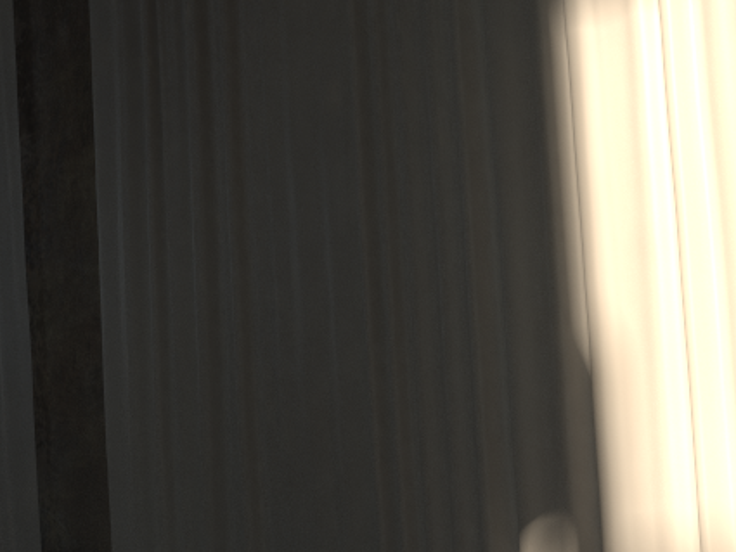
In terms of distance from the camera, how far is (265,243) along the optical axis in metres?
9.46

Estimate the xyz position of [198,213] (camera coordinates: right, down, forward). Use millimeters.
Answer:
(-1055, -376, 9851)

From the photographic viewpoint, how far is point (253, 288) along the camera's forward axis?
951 centimetres

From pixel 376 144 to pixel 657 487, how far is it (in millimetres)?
2783

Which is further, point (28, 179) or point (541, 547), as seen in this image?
point (28, 179)

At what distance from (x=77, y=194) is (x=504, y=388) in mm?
4392

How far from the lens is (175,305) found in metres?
9.96

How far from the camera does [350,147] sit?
9.00m

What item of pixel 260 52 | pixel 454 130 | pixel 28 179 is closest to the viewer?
pixel 454 130

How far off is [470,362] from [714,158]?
177cm

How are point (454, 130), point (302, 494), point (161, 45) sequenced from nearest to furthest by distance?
point (454, 130) → point (302, 494) → point (161, 45)

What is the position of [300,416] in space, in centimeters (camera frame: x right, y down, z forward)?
(-40, 83, 906)

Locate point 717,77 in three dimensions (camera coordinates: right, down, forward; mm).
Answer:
(1640, -931, 7170)

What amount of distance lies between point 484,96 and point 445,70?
30cm

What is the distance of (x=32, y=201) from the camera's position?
458 inches

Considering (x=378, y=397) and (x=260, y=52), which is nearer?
(x=378, y=397)

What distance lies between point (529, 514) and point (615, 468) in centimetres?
60

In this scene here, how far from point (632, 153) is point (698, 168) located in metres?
0.40

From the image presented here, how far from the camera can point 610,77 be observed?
7667mm

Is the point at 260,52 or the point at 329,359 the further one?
the point at 260,52

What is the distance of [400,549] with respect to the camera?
8423 mm

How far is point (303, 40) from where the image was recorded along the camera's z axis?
368 inches

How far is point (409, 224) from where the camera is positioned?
28.0 feet
